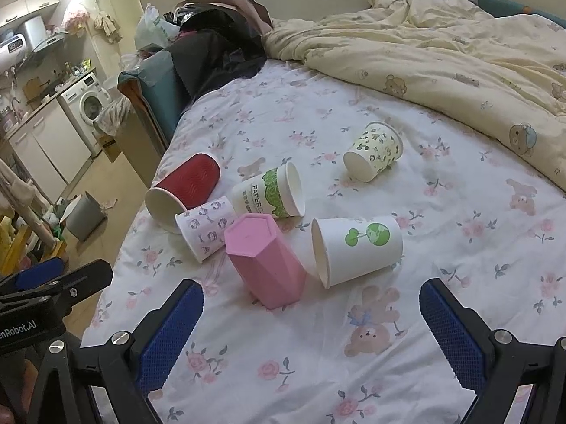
distance from camera to the pink cup at [260, 255]? (in centimetres) Number only.
=> 21.8
distance from camera to the bedsheet at [260, 383]? (in centimetres) Number only.
=> 20.8
distance from camera to the cream quilt at [517, 79]? (in centimetres) Number only.
=> 40.9
Is the pink cup at [260, 255]'s width under 3.6 centimeters?
=> no
